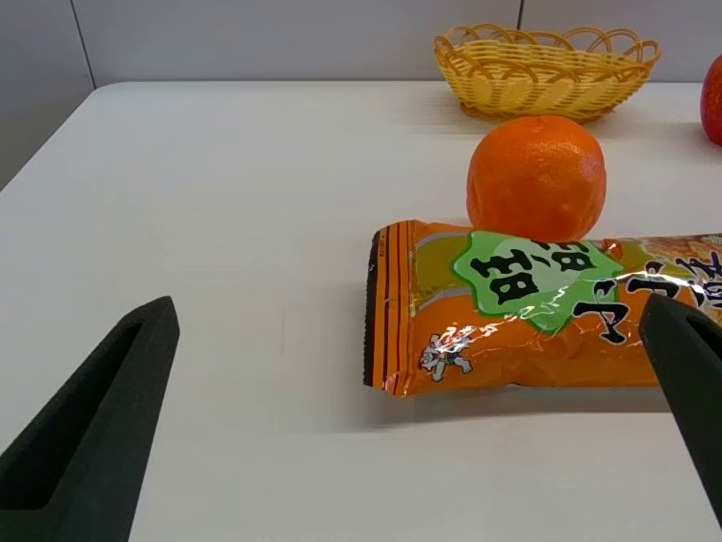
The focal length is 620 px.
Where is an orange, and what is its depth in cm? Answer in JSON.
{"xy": [537, 177], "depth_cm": 31.2}
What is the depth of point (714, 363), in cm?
9.7
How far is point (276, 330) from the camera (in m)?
0.312
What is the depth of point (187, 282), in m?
0.342
